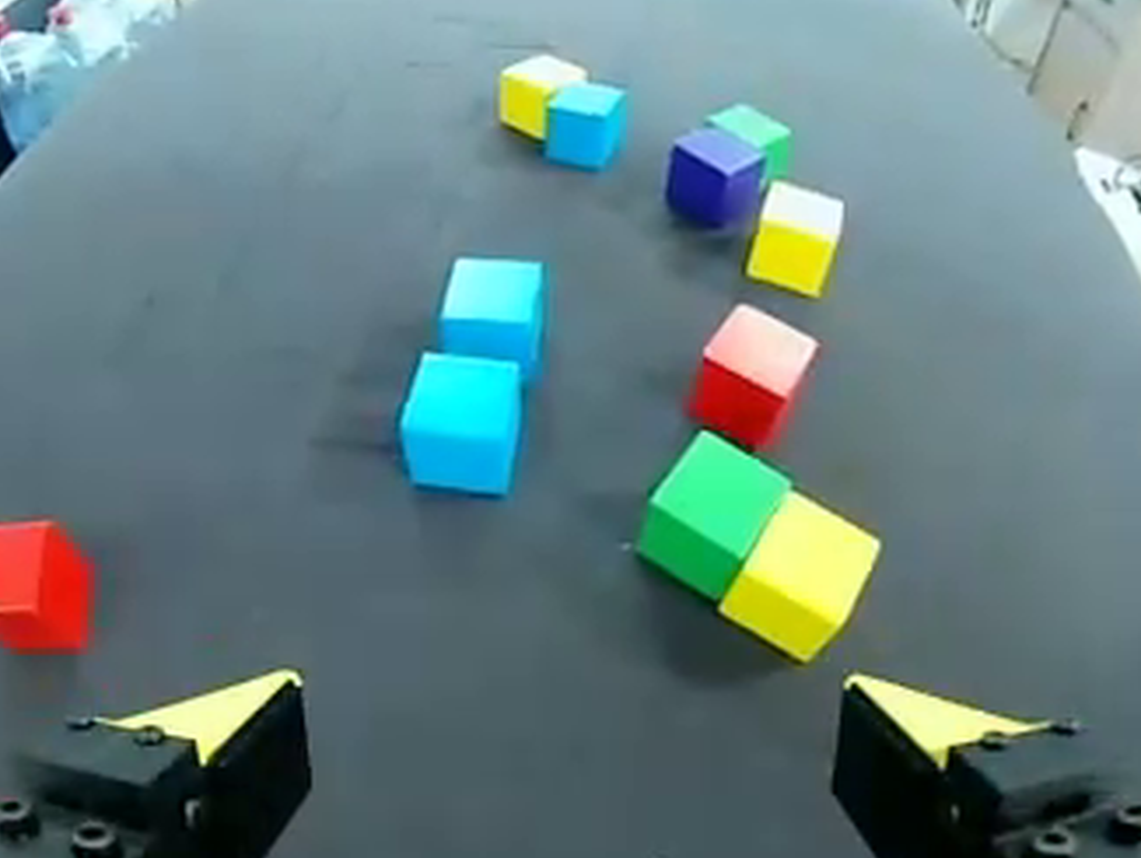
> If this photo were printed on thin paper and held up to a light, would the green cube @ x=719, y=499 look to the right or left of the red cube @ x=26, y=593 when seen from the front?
right
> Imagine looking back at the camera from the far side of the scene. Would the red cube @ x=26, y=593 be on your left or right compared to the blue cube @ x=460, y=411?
right
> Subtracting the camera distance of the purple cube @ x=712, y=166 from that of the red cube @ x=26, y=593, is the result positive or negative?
negative
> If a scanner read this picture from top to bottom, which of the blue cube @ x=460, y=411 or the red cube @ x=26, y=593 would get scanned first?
the blue cube
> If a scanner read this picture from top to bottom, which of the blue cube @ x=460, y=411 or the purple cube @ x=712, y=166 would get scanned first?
the purple cube
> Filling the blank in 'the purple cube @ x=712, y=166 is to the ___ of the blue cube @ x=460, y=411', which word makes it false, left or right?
left
